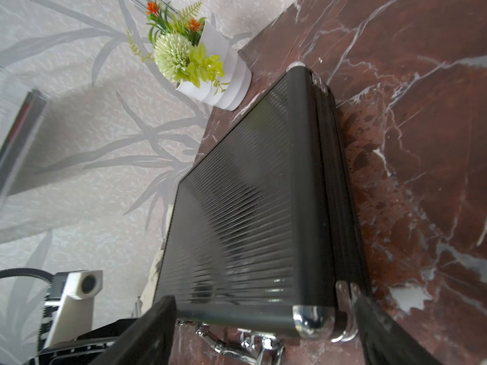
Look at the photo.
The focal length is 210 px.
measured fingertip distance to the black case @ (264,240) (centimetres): 6
